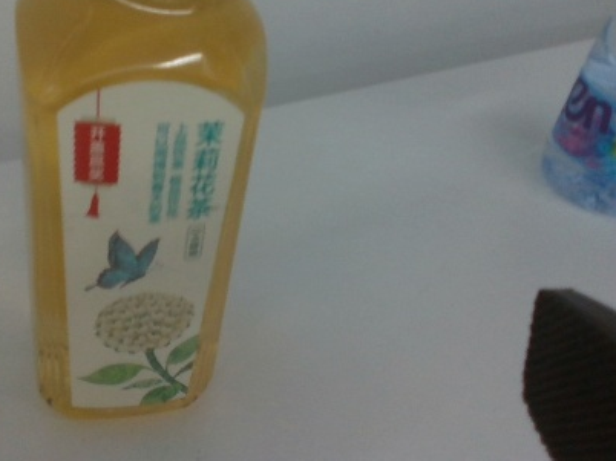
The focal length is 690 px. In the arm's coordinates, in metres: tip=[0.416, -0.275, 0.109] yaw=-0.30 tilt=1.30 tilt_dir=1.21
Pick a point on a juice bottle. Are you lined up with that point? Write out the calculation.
Juice bottle: at (143, 201)
Spot straight below the gripper: below the picture
Gap right in the picture ≈ -0.022 m
Gap up in the picture ≈ 0.060 m
Picture right, in the arm's axes = (cos(yaw), sin(yaw)) = (cos(-0.30), sin(-0.30)) = (0.955, -0.296)
Picture up, in the arm's axes = (-sin(yaw), cos(yaw)) = (0.296, 0.955)
Move = gap right · picture right + gap up · picture up = -0.022 · (0.955, -0.296) + 0.060 · (0.296, 0.955) = (-0.003, 0.064) m
New position = tip + move = (0.416, -0.275) + (-0.003, 0.064) = (0.413, -0.211) m
Distance to move = √((-0.003)² + 0.064²) = 0.064 m
Lined up (within 0.02 m)? 0.064 ≥ 0.02, so no
